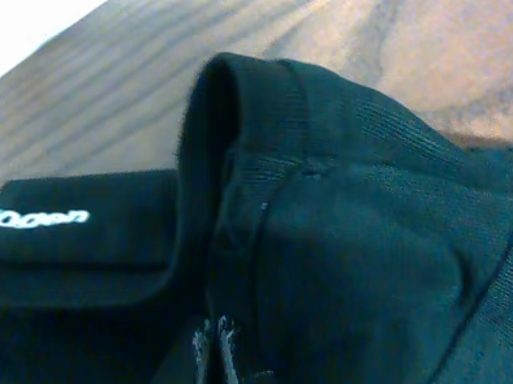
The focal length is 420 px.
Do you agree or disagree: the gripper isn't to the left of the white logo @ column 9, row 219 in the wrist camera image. agree
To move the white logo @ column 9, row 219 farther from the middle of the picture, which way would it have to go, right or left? left
